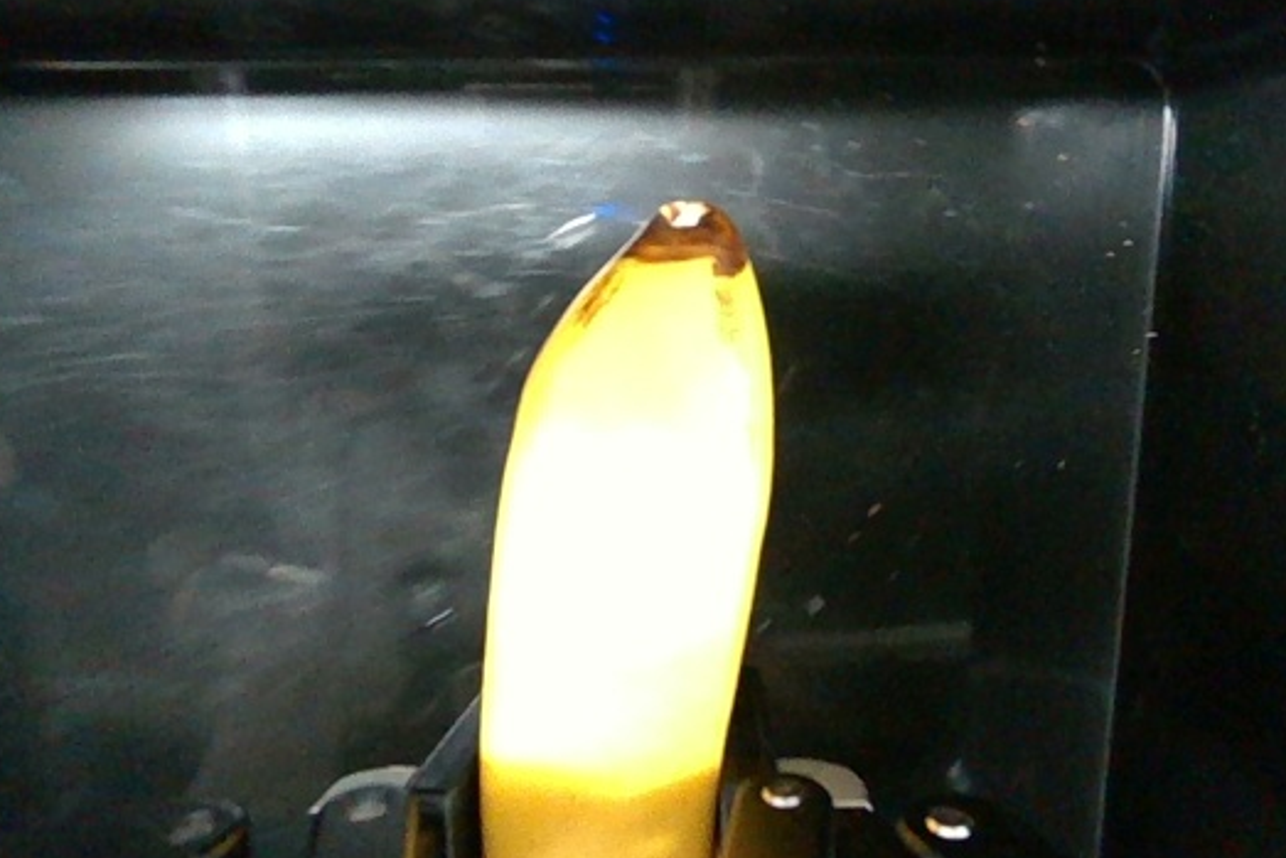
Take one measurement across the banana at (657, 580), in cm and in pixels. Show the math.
Actual span ~ 3.2 cm
Edges: (495, 559), (751, 593)
Span in the image = sqrt((751 - 495)**2 + (593 - 559)**2) = 258 px
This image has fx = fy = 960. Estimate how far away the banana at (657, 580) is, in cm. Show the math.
Distance = focal length * actual span / span in the image = 960 * 3.2 / 258 = 11.9 cm
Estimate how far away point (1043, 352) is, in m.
0.197
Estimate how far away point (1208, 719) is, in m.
0.185
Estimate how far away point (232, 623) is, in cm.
20.0
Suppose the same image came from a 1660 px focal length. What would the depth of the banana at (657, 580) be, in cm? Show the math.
Distance = focal length * actual span / span in the image = 1660 * 3.2 / 258 = 20.6 cm
